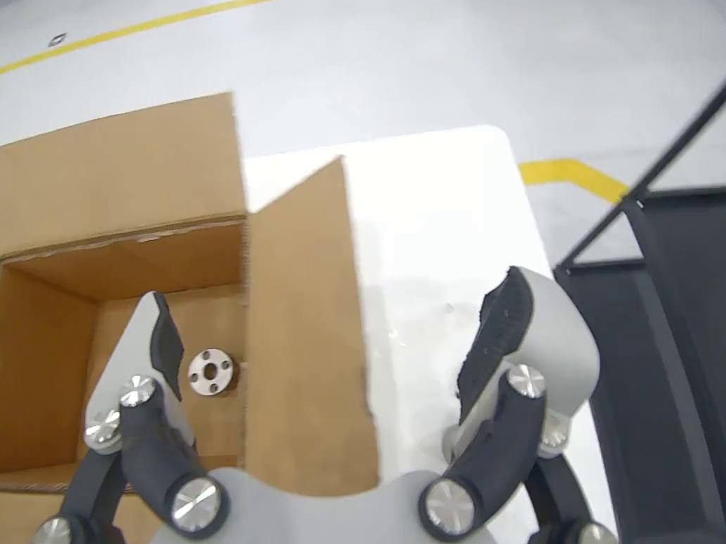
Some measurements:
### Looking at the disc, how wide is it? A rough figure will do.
I'd say 2 inches.

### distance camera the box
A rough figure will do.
Roughly 13 inches.

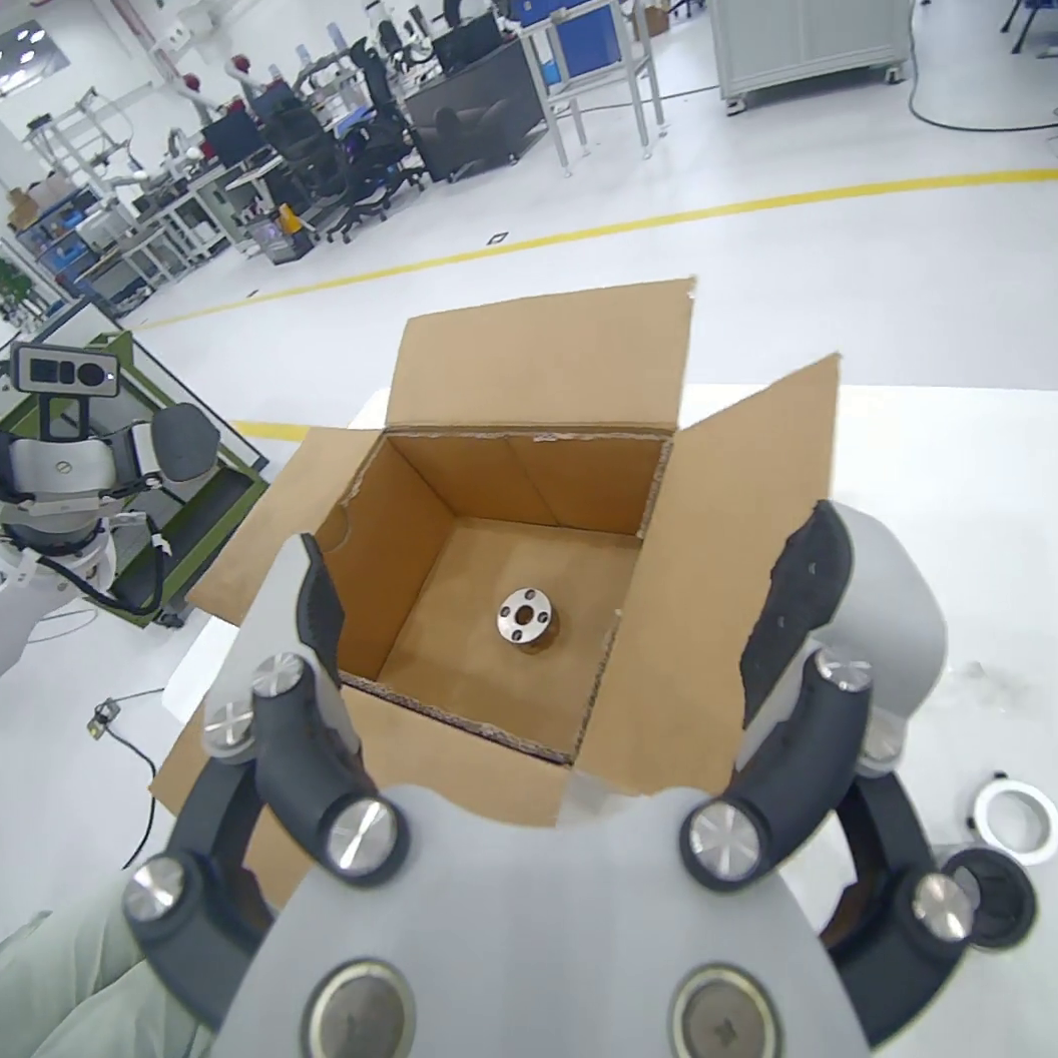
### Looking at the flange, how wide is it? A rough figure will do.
I'd say 2 inches.

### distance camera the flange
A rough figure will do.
Roughly 19 inches.

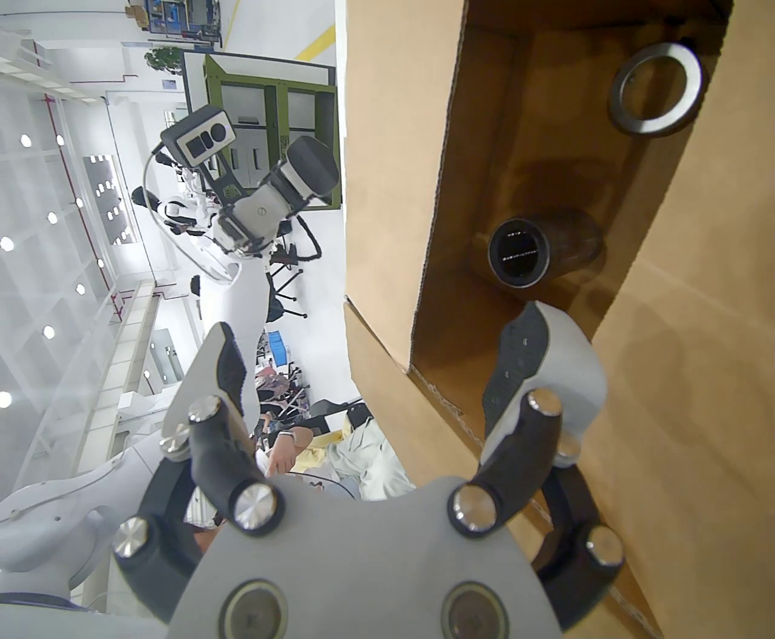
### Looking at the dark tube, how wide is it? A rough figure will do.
I'd say 2 inches.

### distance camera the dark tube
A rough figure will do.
Roughly 7 inches.

